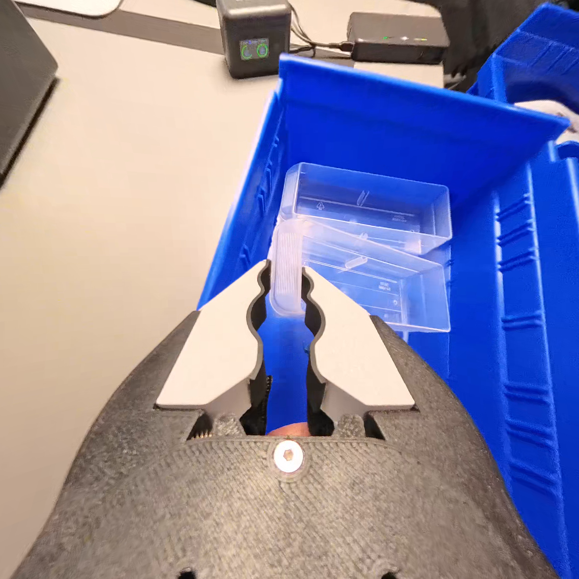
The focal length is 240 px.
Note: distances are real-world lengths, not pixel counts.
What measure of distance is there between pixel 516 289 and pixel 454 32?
8.582ft

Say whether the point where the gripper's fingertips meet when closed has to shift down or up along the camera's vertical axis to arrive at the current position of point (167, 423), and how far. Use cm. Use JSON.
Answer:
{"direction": "down", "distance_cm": 4.8}

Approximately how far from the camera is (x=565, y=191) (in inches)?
6.40

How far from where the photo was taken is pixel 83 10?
0.309 metres

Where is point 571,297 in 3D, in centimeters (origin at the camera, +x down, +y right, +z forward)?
(0.5, 17.0, 14.7)

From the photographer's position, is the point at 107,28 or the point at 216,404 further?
the point at 107,28

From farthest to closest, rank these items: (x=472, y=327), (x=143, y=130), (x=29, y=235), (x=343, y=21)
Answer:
(x=343, y=21) > (x=143, y=130) > (x=29, y=235) > (x=472, y=327)

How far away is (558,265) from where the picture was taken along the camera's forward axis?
157 mm

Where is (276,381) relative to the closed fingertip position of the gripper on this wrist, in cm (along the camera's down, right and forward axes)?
(9.3, -1.0, 5.4)

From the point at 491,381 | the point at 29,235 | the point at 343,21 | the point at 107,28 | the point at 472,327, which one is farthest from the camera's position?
the point at 343,21

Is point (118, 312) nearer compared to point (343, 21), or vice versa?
point (118, 312)

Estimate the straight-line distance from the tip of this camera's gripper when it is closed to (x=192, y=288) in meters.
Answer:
0.116

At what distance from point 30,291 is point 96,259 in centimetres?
5.8

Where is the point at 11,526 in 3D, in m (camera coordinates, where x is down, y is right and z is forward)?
(0.165, -0.194, 0.169)

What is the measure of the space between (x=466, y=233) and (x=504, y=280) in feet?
0.226

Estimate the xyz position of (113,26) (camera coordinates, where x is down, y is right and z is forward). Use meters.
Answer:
(-0.335, -0.224, 0.310)

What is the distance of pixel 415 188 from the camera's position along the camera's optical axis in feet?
0.759

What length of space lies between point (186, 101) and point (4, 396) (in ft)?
1.103

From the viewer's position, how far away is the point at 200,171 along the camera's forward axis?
26.2 centimetres

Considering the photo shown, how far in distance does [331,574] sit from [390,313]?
0.645ft

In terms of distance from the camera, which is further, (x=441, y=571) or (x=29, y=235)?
(x=29, y=235)

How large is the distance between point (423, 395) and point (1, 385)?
0.976 ft

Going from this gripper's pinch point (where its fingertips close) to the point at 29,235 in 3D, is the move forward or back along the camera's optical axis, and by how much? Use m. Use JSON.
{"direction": "forward", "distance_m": 0.075}

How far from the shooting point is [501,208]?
209mm

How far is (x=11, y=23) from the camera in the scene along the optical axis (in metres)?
0.222

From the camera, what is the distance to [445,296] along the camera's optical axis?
19.7 centimetres

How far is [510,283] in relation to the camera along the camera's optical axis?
7.25 inches
